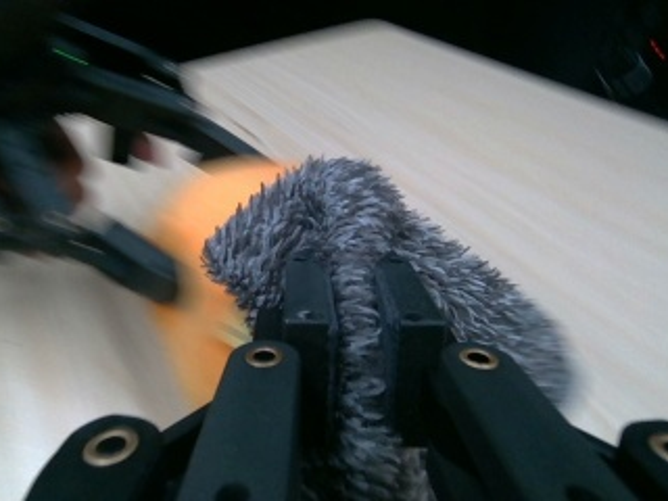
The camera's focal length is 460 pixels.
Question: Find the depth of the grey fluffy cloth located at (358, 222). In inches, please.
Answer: Roughly 4.1 in from the viewpoint.

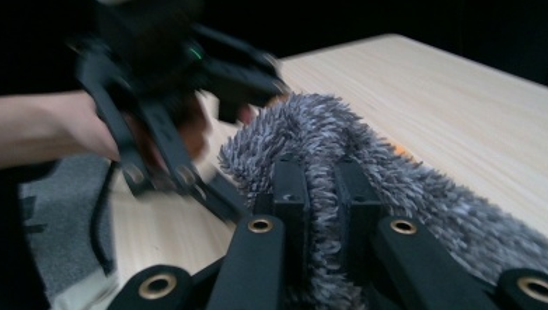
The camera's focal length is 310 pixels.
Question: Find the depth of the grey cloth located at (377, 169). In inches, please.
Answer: Roughly 4.4 in from the viewpoint.

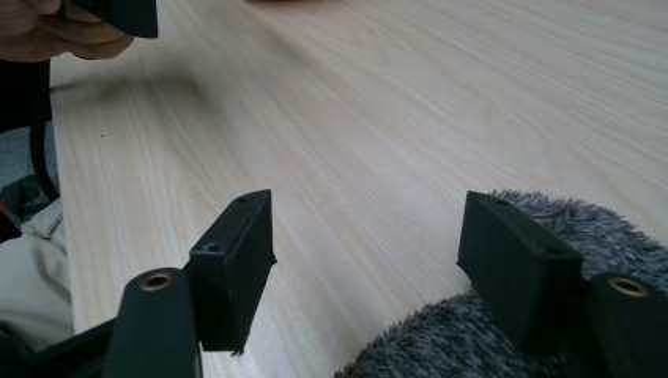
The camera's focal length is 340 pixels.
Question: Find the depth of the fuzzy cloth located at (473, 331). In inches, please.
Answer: Roughly 3.7 in from the viewpoint.

